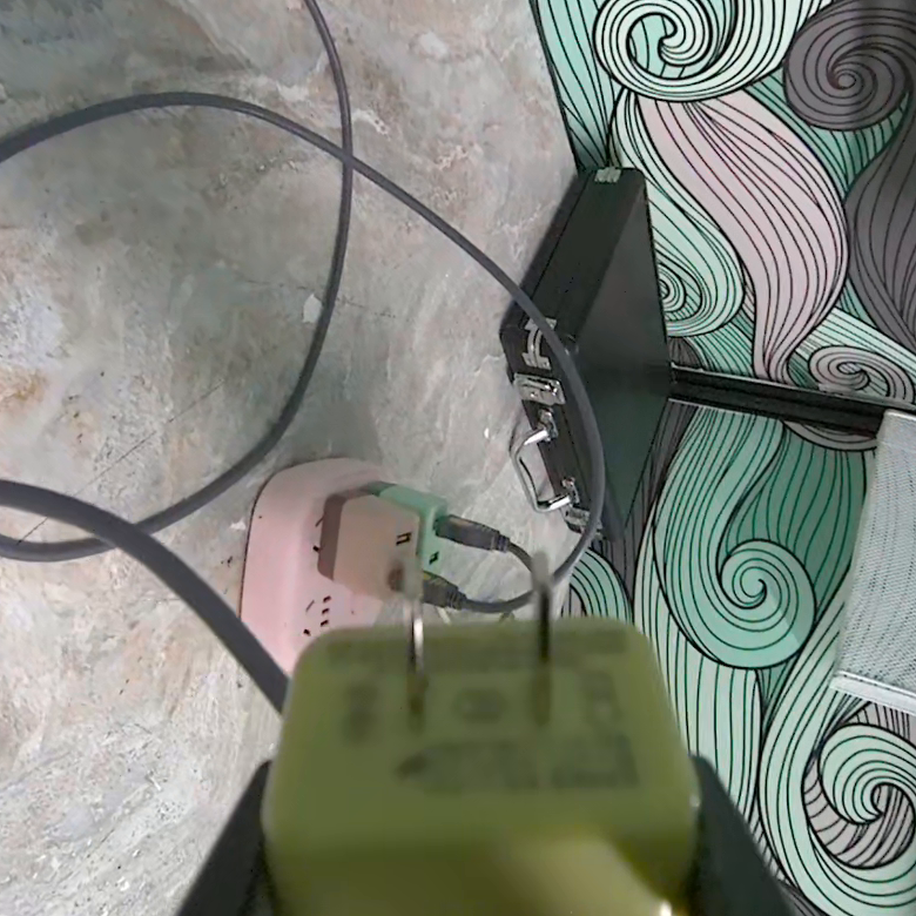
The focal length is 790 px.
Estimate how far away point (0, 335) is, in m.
0.281
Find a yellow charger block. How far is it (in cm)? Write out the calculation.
Location: (479, 828)
Edges: (263, 824), (696, 824)
Apparent size = 696 - 263 = 433 px
True size: about 4.1 cm
Depth = focal length * true size / apparent size = 790 * 4.1 / 433 = 7.5 cm
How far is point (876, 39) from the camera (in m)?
0.579
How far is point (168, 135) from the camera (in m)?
0.334
